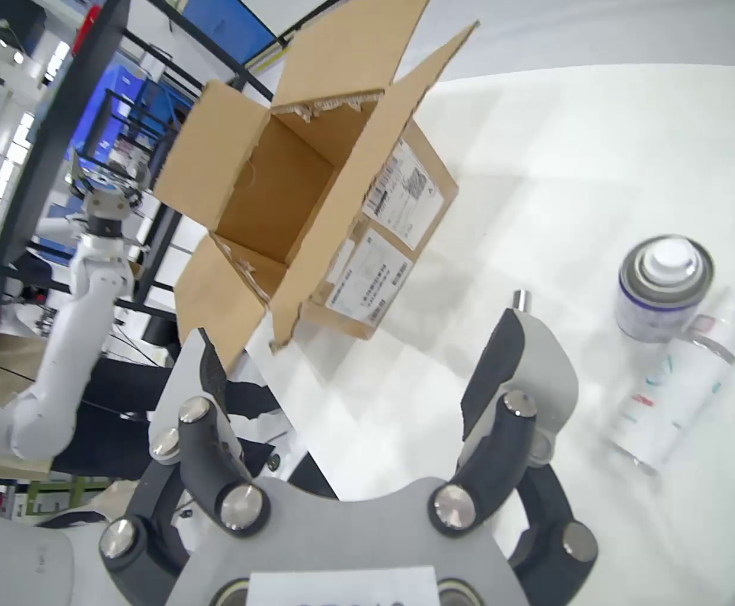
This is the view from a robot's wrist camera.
[request] Which has the larger depth value, the upright spray can at pixel (663, 296) or the white bottle at pixel (673, 395)?
[reply] white bottle
[request] How far away does the surface at (609, 361) sit from the point where this was shot in mm? Digits only.
[reply] 229
[request] What's the 3D distance the white bottle at pixel (673, 395) to the surface at (114, 545) in mm? Digits only.
[reply] 277
[request] How much is the distance from the printed labels at pixel (400, 189) to the surface at (409, 492) in mm? Digits only.
[reply] 289
[request] how much further back is the printed labels at pixel (400, 189) compared to the surface at (409, 492)
Answer in mm. Digits only.
[reply] 239
[request] whats closer to the camera the surface at (432, 21) or the surface at (488, 51)
[reply] surface at (488, 51)
[request] Does the camera see the surface at (578, 340) from a shorter distance than the surface at (114, 545)?
[reply] no
[request] what is distance of the surface at (604, 31) to the camera
Answer in mm. Digits only.
[reply] 934
